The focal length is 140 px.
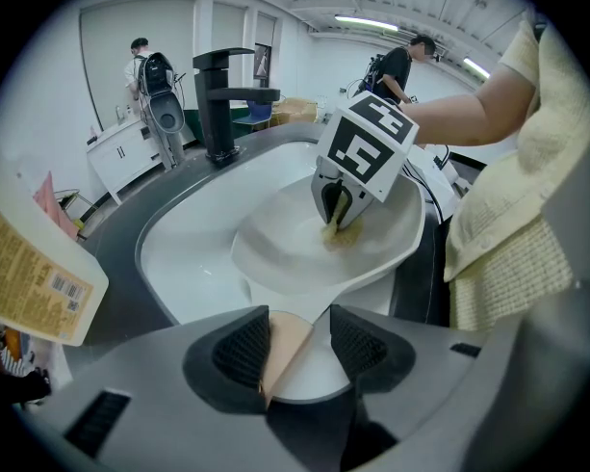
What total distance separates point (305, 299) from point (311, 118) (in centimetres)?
310.5

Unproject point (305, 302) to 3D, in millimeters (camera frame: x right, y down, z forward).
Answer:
(8, 54, 110)

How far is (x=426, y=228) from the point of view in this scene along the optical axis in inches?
7.86

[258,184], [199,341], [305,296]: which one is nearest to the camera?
[199,341]

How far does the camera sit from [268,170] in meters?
0.312

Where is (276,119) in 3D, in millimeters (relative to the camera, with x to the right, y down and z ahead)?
(-305, -1894, 1987)

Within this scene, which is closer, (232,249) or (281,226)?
(232,249)

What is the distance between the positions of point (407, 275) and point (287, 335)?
15.0 cm

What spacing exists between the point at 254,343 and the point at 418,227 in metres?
0.171

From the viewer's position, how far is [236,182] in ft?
0.845

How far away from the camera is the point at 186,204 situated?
193 millimetres

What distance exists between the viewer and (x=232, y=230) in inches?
10.47

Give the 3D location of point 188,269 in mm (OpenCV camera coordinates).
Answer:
(-142, 44, 166)

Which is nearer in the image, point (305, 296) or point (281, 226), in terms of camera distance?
point (305, 296)

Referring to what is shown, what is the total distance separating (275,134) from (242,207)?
0.804ft

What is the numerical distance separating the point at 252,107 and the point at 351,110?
2.403 metres

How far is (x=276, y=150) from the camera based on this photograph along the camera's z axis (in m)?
0.320

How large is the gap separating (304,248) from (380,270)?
0.203 meters

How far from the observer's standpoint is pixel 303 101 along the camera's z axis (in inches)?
82.78

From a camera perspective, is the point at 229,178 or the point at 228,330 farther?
the point at 229,178

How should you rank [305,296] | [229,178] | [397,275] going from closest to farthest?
[305,296] < [397,275] < [229,178]

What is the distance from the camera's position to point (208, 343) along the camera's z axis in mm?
46

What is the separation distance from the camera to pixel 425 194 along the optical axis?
28.8 centimetres
